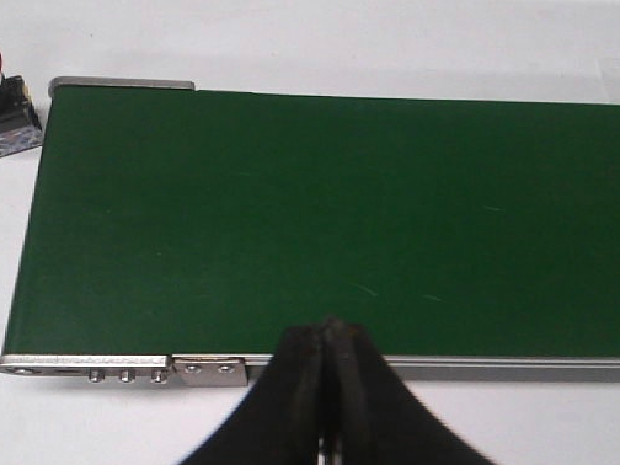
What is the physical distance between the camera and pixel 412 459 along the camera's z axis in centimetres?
7.0

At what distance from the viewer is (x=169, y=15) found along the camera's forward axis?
17.52 inches

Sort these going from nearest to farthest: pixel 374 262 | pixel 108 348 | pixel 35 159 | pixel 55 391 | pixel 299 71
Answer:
pixel 108 348 < pixel 374 262 < pixel 55 391 < pixel 35 159 < pixel 299 71

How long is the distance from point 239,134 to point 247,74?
0.11 metres

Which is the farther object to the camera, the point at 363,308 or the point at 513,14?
the point at 513,14

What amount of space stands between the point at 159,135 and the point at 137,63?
0.409ft

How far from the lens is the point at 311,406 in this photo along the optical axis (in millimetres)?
98

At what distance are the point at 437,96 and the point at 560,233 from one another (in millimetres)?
155

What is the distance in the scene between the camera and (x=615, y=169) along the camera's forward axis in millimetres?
337

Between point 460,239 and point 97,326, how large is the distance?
185 mm

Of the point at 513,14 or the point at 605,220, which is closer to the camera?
the point at 605,220

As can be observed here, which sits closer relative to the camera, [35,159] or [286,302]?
[286,302]

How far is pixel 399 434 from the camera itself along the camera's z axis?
76mm

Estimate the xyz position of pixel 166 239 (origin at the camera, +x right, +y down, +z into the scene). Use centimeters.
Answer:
(-7.2, 0.3, 30.6)

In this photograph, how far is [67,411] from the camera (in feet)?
1.10

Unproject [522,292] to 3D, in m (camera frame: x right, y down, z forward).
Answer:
(0.107, 0.030, 0.305)

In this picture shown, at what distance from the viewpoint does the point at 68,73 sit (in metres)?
0.42

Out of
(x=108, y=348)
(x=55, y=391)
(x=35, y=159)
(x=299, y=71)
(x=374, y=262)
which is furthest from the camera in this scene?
(x=299, y=71)

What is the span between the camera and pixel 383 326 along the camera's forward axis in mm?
294

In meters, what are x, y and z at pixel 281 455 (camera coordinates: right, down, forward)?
(-0.003, 0.027, 0.072)

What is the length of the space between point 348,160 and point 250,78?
0.14 m

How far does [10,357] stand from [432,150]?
23.5cm

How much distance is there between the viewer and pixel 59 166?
1.047ft
